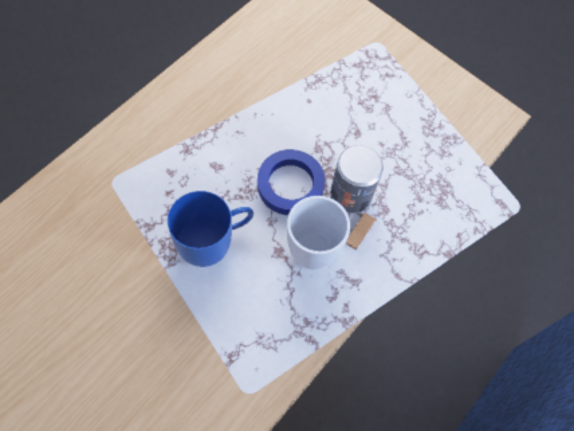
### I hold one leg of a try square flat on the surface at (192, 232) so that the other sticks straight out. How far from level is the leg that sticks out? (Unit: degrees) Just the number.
90

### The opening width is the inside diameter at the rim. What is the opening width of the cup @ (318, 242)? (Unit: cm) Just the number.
8.6

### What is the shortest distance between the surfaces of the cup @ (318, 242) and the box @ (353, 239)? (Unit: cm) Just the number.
1.8

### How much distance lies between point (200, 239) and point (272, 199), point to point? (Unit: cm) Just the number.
13.4

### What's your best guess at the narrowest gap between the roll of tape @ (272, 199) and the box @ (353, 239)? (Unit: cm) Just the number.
7.5

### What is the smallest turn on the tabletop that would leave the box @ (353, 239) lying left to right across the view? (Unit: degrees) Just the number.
57

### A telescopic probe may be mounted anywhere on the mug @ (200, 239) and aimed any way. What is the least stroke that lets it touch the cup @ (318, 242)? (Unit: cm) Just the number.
6.0

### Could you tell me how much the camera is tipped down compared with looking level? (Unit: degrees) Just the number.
66

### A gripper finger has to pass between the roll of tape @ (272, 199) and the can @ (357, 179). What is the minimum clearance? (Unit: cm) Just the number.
1.1

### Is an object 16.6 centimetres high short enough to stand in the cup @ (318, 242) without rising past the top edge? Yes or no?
no

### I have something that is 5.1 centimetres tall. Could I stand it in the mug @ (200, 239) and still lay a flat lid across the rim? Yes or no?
yes

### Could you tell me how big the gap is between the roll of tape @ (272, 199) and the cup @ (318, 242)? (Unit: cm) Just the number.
2.7

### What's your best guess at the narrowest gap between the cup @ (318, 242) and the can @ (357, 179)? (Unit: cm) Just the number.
4.1

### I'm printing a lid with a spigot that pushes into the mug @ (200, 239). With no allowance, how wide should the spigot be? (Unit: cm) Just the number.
9.2

